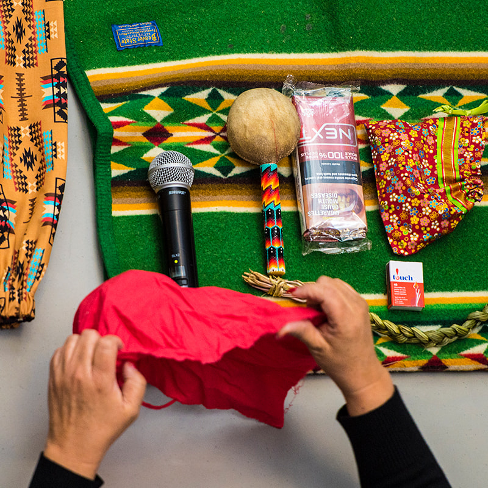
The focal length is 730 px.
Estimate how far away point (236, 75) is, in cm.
84.9
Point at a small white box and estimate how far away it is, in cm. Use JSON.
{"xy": [405, 285], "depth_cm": 80.6}
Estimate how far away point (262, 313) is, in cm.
66.1
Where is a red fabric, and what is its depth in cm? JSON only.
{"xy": [203, 341], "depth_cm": 64.6}
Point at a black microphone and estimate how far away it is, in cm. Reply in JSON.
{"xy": [175, 213], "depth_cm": 76.7}
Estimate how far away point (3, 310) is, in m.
0.71
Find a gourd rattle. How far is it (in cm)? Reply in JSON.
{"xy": [265, 148], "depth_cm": 79.3}
